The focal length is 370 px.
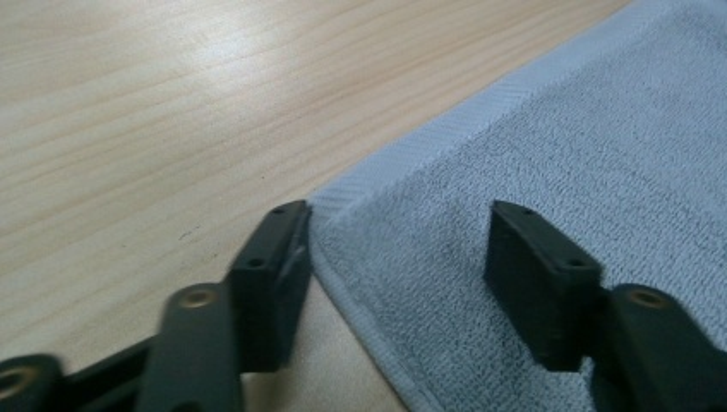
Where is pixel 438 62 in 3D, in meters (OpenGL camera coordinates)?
(0.034, 0.066, -0.170)

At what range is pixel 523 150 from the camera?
0.467ft

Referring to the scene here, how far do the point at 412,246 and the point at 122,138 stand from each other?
0.106m

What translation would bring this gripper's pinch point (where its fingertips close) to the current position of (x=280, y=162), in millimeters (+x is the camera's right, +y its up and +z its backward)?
(-39, 23, -18)

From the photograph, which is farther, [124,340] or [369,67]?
[369,67]

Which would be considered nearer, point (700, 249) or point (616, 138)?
point (700, 249)

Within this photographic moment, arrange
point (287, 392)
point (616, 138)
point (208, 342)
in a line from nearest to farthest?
point (208, 342) < point (287, 392) < point (616, 138)

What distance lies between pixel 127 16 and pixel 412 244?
0.525 ft

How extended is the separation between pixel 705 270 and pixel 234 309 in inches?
5.10

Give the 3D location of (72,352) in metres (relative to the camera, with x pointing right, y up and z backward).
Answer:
(-0.074, -0.037, -0.094)

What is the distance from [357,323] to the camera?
0.096m

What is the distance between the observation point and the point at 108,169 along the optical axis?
0.122m

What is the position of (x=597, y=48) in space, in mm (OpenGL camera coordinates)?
(117, 79, -185)

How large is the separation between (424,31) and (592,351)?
0.160 m

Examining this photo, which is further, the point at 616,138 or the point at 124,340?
the point at 616,138

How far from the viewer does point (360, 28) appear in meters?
0.176

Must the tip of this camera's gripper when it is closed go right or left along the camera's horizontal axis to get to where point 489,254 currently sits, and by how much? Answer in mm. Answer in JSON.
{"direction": "right", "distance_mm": 22}

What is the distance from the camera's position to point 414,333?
0.293 ft

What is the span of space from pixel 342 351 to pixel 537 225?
2.39 inches

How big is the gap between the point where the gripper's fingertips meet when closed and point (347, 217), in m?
0.019

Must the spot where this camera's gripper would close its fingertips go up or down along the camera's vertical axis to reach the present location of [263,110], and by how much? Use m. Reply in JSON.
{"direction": "up", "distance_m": 0.044}

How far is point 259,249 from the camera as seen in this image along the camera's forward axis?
0.244 feet

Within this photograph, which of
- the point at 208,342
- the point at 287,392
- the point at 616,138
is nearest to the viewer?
the point at 208,342

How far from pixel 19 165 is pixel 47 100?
1.13 inches

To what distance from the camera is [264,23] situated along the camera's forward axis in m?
0.169

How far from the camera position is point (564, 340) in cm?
7.0

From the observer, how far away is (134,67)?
5.74 inches
